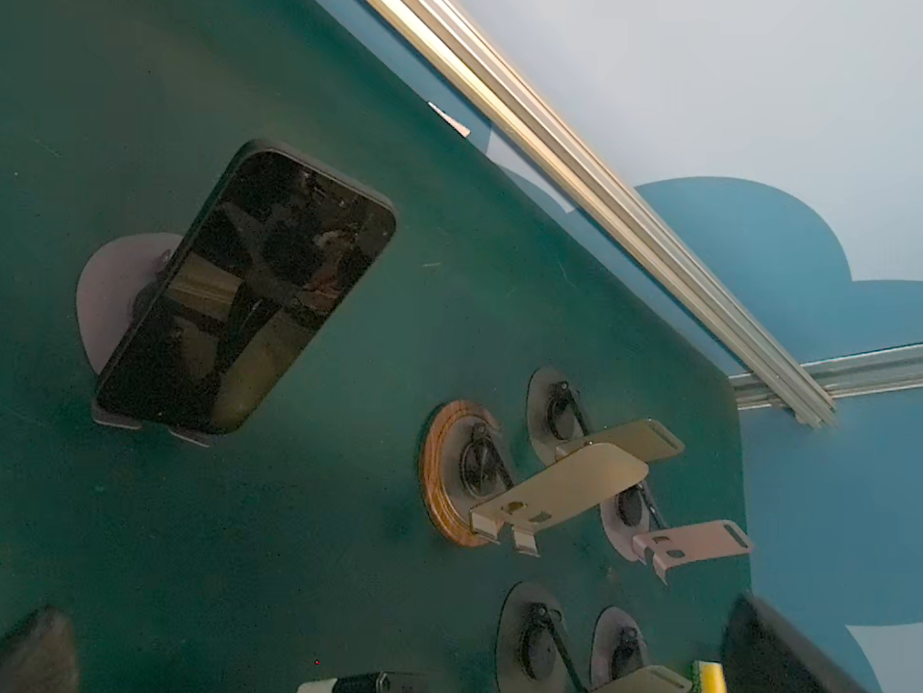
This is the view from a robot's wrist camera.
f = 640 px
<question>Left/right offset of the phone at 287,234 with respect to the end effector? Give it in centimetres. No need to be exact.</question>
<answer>left by 4 cm</answer>
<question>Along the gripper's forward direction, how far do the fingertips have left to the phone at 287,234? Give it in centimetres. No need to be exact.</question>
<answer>16 cm</answer>
